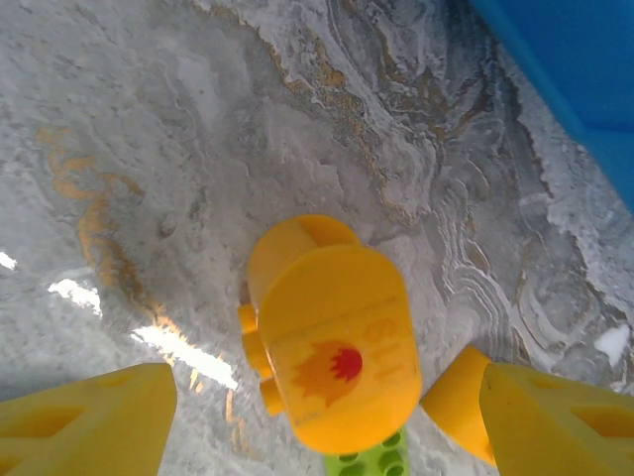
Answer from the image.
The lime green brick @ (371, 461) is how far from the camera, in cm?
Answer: 14 cm
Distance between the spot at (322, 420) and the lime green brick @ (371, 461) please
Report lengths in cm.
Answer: 6 cm
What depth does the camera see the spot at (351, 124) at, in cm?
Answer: 11 cm
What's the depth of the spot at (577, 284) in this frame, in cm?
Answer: 16 cm
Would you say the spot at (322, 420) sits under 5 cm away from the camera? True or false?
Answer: False
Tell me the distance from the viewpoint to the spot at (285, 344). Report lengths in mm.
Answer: 93 mm
